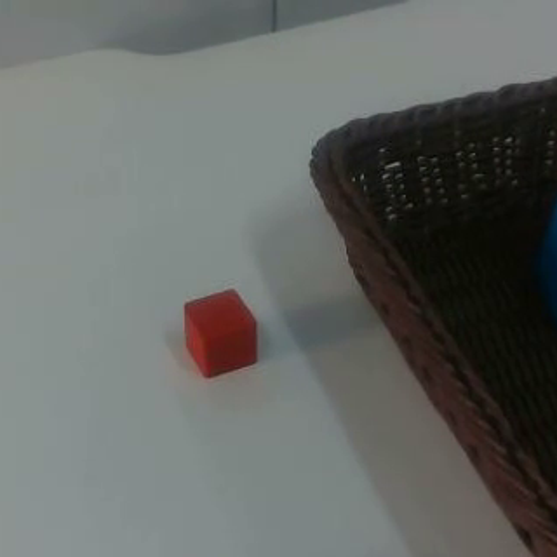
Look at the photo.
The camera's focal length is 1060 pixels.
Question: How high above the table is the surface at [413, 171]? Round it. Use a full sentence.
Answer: Measured up from the table, the surface at [413, 171] is at 5cm.

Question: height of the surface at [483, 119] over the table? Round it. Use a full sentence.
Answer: The surface at [483, 119] is 6cm above the table.

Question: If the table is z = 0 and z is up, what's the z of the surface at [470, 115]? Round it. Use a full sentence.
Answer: Relative to the table, the height of the surface at [470, 115] is 7cm.

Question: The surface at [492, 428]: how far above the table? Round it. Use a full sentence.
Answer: Relative to the table, the height of the surface at [492, 428] is 7cm.

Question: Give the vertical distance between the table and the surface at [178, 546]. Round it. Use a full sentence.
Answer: Measured up from the table, the surface at [178, 546] is at 0cm.

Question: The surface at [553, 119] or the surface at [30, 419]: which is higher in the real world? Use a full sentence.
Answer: Of the surface at [553, 119] and the surface at [30, 419], the surface at [553, 119] is higher.

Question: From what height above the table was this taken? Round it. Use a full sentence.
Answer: The camera is 39cm above the table.

